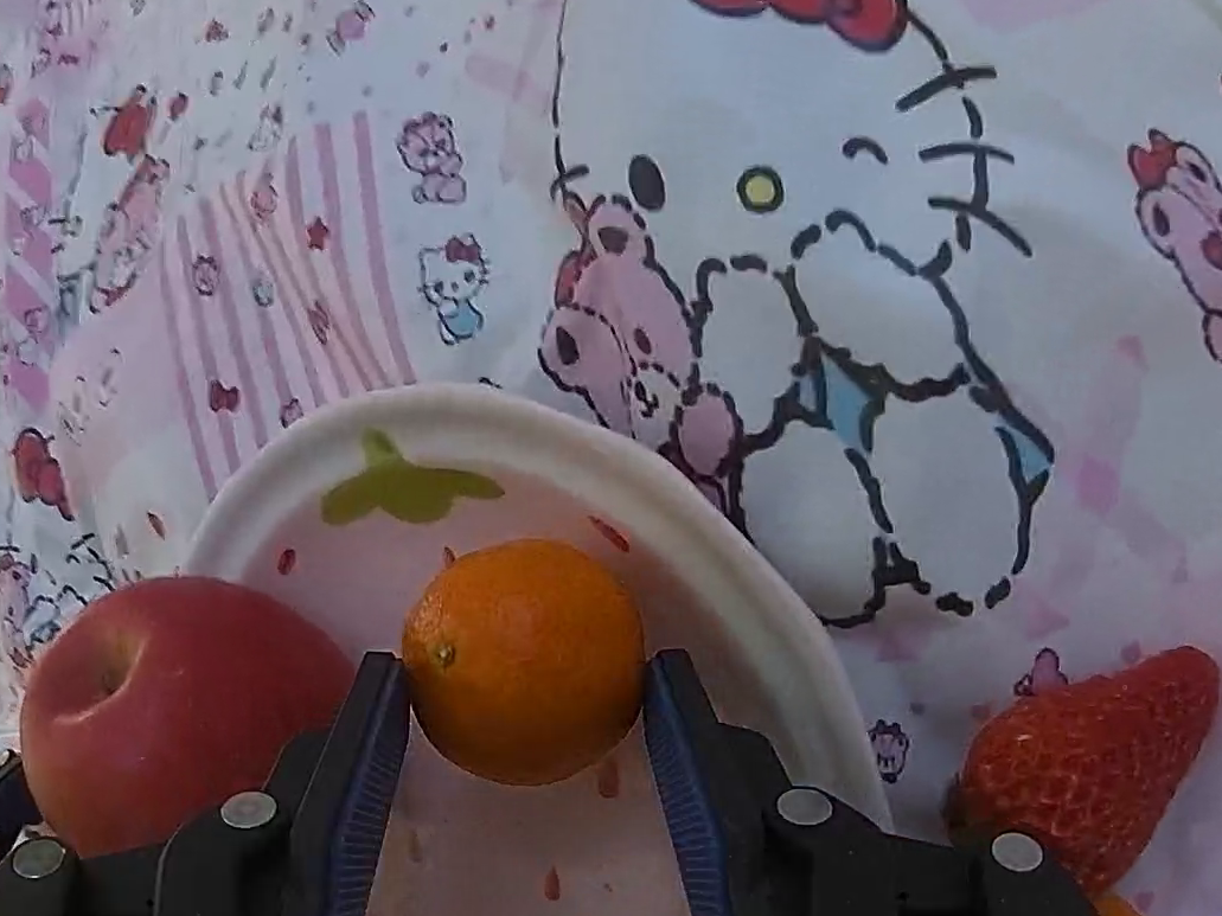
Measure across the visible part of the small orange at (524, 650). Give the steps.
Actual span ~ 4.1 cm
Opposite edges: (499, 544), (556, 782)
Apparent span = sqrt((556 - 499)**2 + (782 - 544)**2) = 245 px
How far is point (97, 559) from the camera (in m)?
0.256
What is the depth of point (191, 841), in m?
0.067
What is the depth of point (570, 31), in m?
0.121
